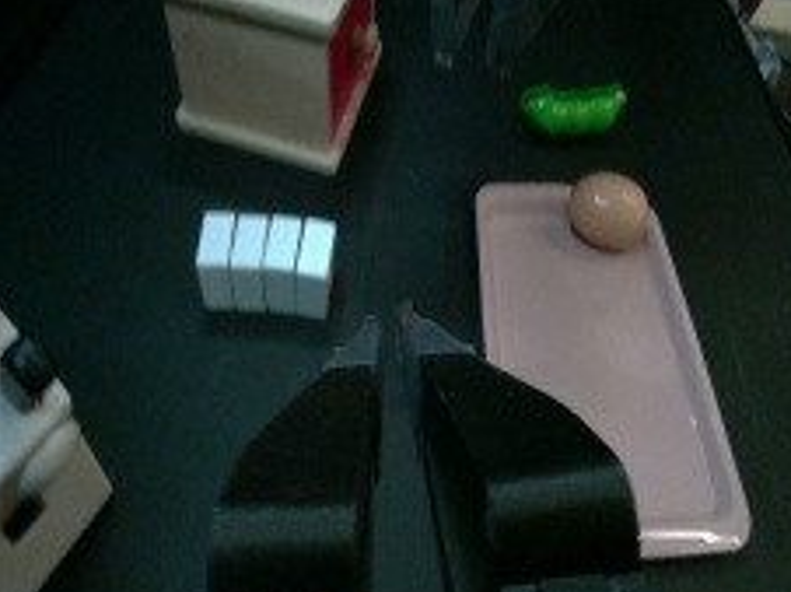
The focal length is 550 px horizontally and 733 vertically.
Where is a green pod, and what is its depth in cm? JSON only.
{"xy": [589, 110], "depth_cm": 44.7}
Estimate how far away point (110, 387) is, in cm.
33.5
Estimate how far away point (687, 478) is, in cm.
32.0
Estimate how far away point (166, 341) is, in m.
0.35
